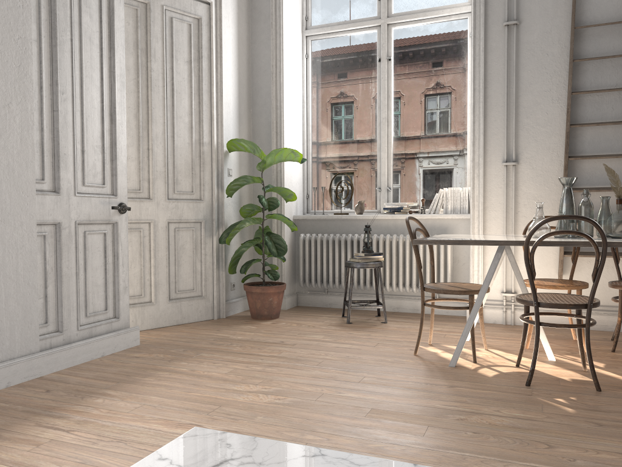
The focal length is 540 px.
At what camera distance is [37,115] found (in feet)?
10.4

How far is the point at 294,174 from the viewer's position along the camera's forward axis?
558cm

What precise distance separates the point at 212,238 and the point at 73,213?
158 cm

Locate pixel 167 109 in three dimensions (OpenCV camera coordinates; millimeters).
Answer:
(-1206, -1082, 4523)

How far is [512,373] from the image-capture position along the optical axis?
313 centimetres

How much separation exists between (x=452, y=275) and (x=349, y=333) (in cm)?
128

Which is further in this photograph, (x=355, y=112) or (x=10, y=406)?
(x=355, y=112)

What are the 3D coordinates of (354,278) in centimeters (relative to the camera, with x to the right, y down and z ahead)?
(42, 39, 520)

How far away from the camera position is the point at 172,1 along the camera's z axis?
4515mm

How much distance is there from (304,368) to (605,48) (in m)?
3.42

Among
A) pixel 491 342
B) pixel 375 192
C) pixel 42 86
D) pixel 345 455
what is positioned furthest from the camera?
pixel 375 192

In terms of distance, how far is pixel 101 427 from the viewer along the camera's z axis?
2.35 m

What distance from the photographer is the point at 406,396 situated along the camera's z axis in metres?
2.74

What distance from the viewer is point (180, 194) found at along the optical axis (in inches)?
182

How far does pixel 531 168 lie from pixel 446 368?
6.87ft

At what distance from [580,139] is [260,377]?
10.4 ft

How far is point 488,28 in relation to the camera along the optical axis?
15.0 feet

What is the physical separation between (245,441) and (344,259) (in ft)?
13.4

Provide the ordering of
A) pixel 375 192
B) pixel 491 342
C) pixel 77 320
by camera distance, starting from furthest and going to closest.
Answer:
1. pixel 375 192
2. pixel 491 342
3. pixel 77 320

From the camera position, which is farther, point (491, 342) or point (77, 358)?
point (491, 342)

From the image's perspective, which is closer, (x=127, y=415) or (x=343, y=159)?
(x=127, y=415)

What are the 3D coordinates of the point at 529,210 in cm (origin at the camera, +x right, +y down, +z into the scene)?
(182, -23, 449)

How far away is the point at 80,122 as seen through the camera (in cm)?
347
